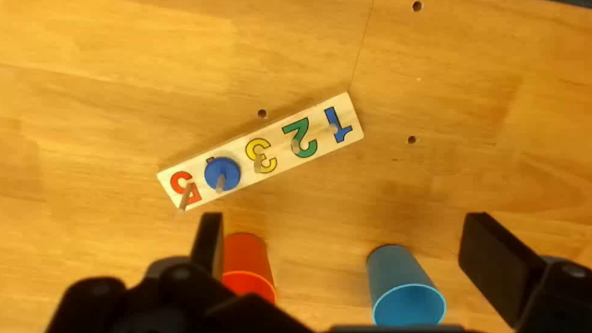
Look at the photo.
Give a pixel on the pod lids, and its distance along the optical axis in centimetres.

not in the image

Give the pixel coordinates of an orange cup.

(247, 264)

